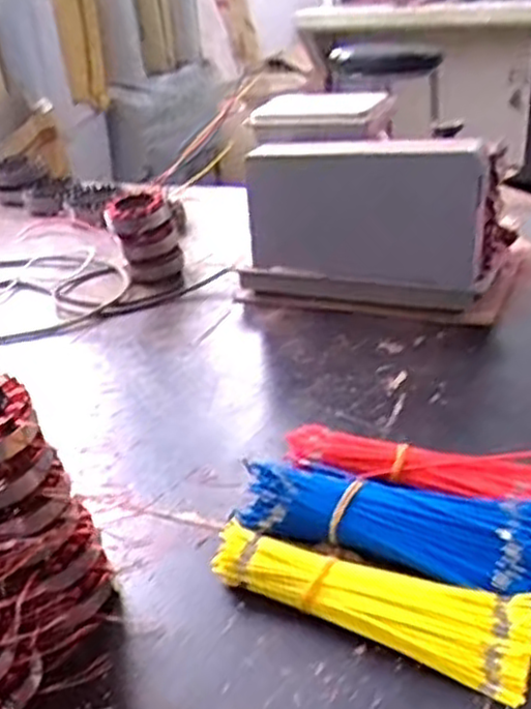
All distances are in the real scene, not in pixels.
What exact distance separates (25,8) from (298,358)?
5.086 ft

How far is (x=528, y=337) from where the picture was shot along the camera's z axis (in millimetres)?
931

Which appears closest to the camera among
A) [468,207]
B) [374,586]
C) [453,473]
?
[374,586]

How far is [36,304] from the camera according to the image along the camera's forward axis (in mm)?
1125

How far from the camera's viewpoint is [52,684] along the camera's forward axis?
0.526m

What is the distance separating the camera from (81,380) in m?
0.951

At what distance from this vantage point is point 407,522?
59.9cm

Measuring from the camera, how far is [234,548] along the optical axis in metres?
0.604

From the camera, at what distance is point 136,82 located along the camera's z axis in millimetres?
2416

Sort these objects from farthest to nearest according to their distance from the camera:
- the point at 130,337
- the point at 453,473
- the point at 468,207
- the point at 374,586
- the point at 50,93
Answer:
the point at 50,93, the point at 130,337, the point at 468,207, the point at 453,473, the point at 374,586

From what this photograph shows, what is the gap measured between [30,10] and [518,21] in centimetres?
141.8

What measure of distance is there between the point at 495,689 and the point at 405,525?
0.141m

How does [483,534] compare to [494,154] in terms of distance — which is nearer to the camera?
[483,534]

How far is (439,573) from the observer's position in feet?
1.876

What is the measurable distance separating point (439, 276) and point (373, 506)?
428 mm

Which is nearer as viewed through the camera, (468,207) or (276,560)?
(276,560)

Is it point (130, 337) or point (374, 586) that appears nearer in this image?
point (374, 586)

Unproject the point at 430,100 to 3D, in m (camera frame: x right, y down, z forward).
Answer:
(0.468, -0.718, 2.300)

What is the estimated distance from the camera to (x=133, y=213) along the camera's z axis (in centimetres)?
110.4

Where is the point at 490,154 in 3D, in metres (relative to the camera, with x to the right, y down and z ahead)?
(0.262, -0.232, 0.938)

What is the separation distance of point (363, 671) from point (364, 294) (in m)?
0.565

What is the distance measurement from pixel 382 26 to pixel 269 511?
7.347 feet

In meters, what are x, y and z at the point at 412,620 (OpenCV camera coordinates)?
(0.101, 0.183, 0.531)
